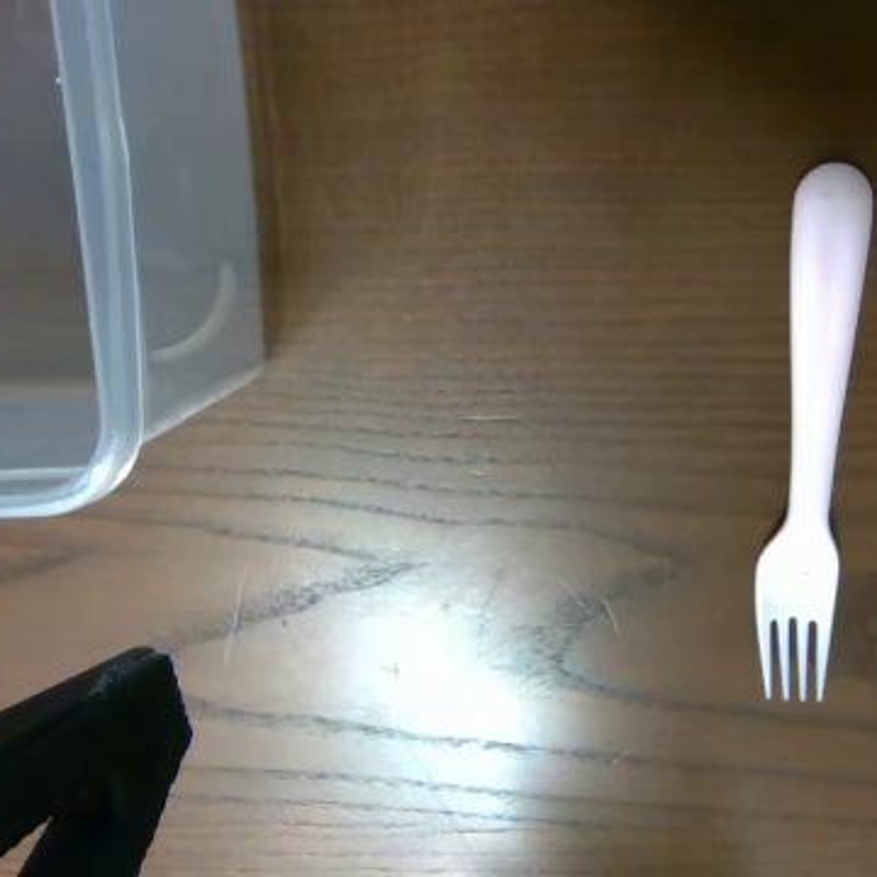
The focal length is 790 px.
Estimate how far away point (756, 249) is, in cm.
23.0
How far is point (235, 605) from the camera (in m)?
0.261
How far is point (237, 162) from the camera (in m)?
0.225
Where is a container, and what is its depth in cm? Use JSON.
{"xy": [23, 308], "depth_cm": 24.1}
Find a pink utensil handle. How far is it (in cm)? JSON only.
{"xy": [834, 198], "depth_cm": 22.0}
